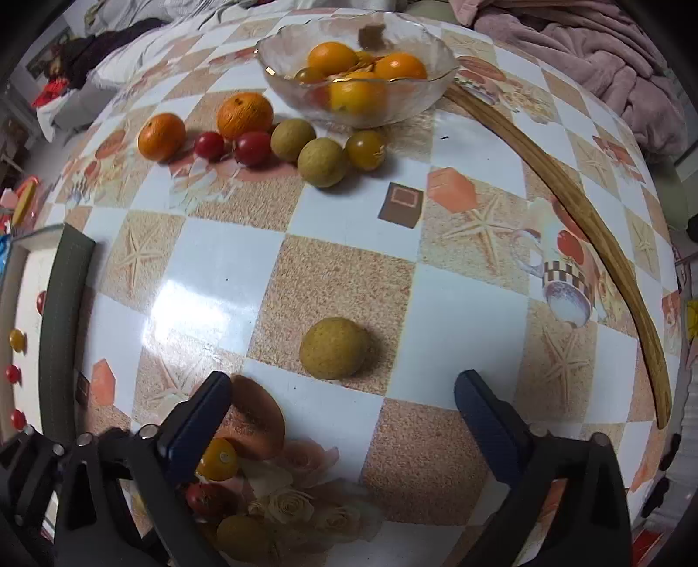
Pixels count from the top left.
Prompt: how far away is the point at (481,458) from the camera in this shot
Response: Around 10.2 cm

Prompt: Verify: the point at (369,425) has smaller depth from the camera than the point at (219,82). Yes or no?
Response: Yes

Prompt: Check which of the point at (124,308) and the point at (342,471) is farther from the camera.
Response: The point at (124,308)

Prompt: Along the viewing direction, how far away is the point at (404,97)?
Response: Around 10.6 cm

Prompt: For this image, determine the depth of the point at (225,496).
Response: Around 10.0 cm

